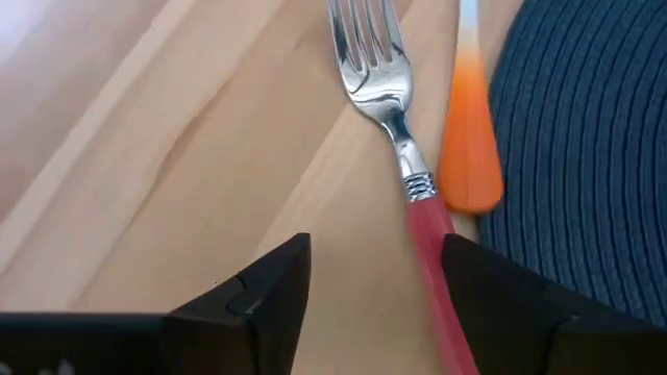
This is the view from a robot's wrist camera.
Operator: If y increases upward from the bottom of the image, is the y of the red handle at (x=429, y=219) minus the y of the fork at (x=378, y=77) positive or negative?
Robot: negative
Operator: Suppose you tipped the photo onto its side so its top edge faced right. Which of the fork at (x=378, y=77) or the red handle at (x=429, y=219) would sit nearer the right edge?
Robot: the fork
